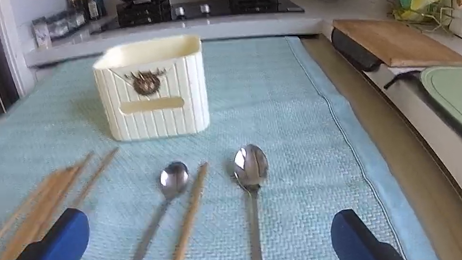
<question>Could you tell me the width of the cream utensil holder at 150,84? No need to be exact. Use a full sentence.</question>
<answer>The cream utensil holder at 150,84 measures 16 cm across.</answer>
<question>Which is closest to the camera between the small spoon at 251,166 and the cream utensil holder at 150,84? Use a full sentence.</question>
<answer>Looking at the small spoon at 251,166 and the cream utensil holder at 150,84, what sits nearer the lens is the small spoon.</answer>
